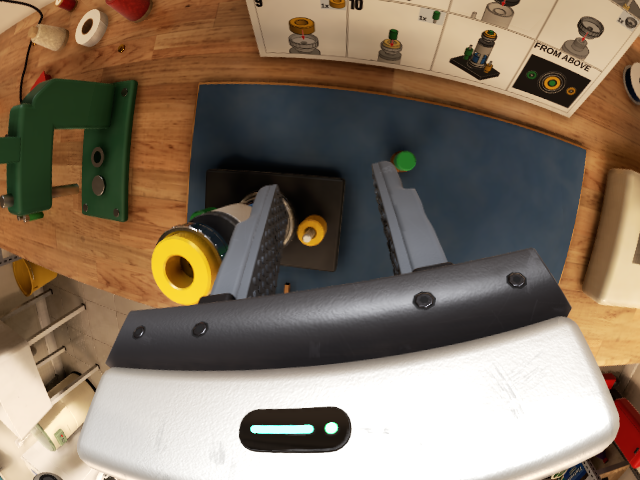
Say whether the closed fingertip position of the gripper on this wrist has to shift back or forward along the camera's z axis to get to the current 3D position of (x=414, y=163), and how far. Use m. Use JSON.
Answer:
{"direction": "forward", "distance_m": 0.145}

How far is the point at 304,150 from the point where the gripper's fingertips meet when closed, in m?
0.22

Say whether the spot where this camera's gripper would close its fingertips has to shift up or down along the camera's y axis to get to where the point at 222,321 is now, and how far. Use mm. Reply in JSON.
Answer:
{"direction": "down", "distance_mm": 43}

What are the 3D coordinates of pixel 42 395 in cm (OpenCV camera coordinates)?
(-163.8, 91.8, 113.5)

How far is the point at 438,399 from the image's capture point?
1.64 inches

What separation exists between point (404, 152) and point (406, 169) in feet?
0.06

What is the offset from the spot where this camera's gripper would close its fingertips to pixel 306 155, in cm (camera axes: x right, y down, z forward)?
(-2.0, -7.6, 20.6)

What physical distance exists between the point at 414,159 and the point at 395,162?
2.2 centimetres

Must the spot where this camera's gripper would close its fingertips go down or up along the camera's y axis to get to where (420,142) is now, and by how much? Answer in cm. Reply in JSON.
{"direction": "up", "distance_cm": 8.9}

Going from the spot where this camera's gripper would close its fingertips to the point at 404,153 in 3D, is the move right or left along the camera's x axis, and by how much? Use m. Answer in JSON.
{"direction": "right", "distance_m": 0.081}

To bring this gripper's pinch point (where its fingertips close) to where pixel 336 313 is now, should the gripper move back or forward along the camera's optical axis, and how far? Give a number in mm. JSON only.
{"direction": "back", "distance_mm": 89}

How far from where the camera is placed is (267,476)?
0.04 meters

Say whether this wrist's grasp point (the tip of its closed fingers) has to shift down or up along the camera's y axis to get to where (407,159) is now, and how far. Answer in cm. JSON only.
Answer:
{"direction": "up", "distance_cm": 5.6}

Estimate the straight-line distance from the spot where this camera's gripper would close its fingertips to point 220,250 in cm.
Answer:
7.7

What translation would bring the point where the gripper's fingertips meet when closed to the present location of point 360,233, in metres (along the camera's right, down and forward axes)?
(0.045, 0.016, 0.219)

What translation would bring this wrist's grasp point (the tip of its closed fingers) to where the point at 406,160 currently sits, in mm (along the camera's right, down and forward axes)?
(83, -55, 145)

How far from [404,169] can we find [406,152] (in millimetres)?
17

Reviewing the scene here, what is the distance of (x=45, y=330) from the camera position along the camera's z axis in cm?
123.6

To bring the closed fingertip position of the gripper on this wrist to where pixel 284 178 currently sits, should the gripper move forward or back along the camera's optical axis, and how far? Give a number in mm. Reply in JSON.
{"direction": "forward", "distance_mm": 194}

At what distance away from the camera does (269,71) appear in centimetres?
34.9
